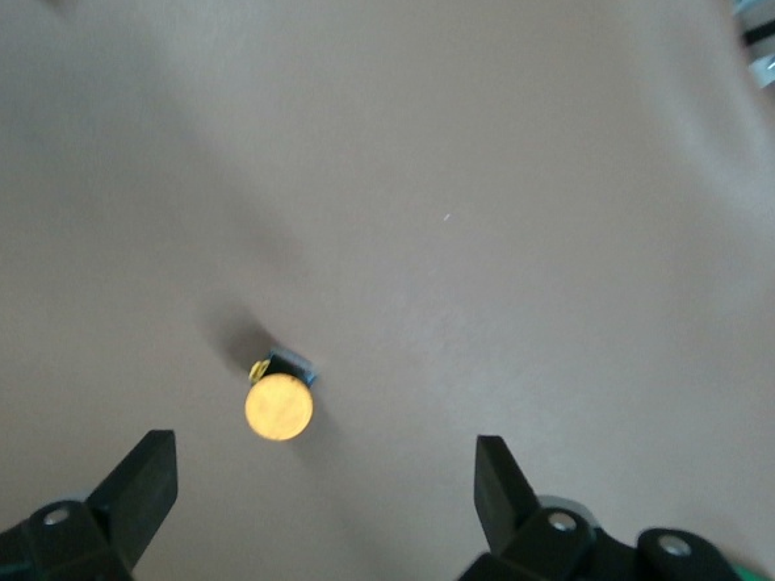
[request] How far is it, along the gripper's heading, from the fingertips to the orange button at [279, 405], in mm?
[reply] 126 millimetres
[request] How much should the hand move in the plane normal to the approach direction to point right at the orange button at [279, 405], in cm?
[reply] left: 3.6 centimetres / down: 2.6 centimetres
